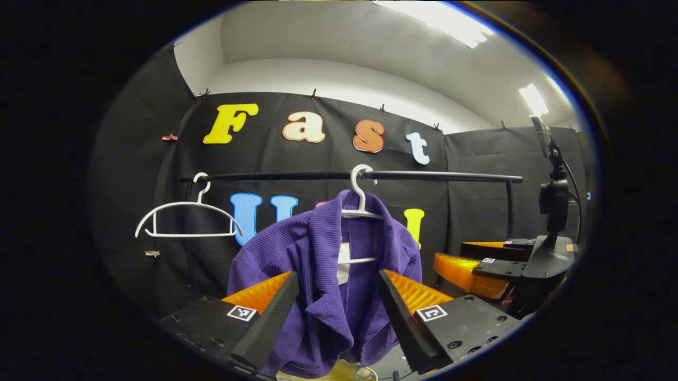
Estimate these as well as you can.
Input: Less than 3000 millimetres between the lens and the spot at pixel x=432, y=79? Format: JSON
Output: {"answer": true}
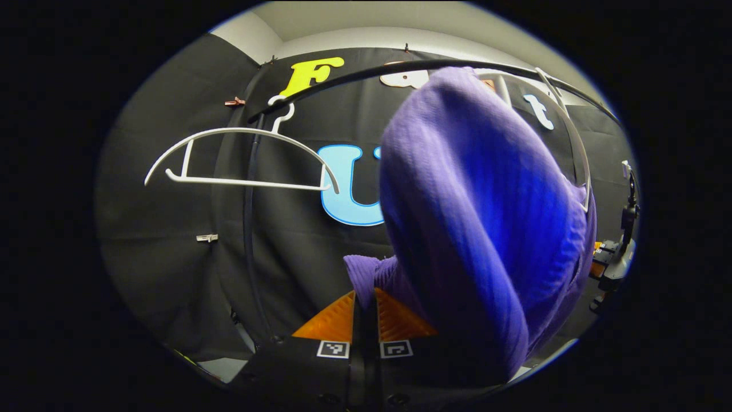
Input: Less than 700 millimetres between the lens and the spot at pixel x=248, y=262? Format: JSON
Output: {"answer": true}
